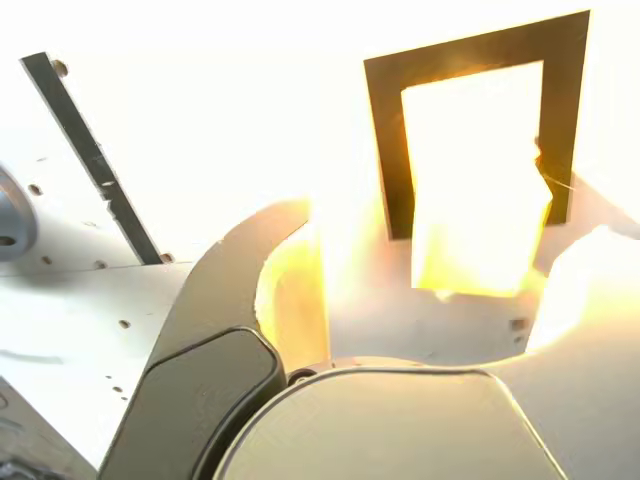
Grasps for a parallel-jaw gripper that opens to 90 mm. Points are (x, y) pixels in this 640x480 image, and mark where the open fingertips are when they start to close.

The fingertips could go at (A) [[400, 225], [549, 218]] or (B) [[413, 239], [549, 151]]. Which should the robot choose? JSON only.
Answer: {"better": "A", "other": "finger_hits_object"}

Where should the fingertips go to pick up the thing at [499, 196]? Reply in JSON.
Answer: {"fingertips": [[394, 213], [547, 234]]}

